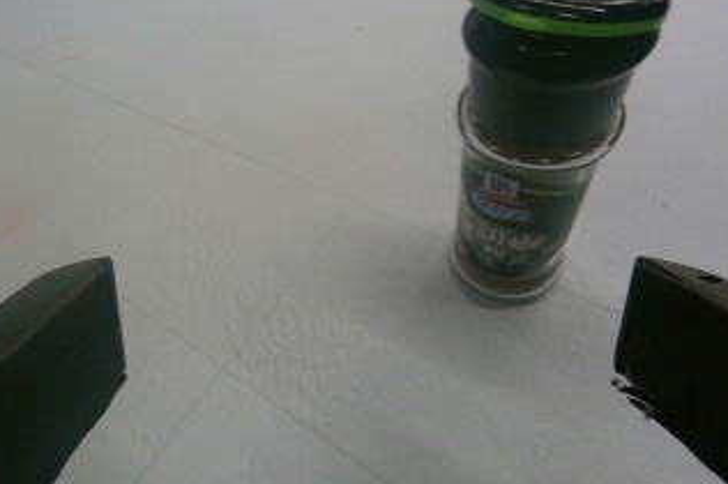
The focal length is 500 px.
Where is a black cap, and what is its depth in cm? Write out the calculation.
Pixel: (560, 1)
Edges: (471, 2), (669, 2)
Span in the image = 669 - 471 = 198 px
Real span ≈ 3.9 cm
Distance from the camera = focal length * real span / span in the image = 500 * 3.9 / 198 = 9.8 cm
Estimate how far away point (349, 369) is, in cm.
18.5
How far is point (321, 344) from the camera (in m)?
0.193
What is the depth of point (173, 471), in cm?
17.5
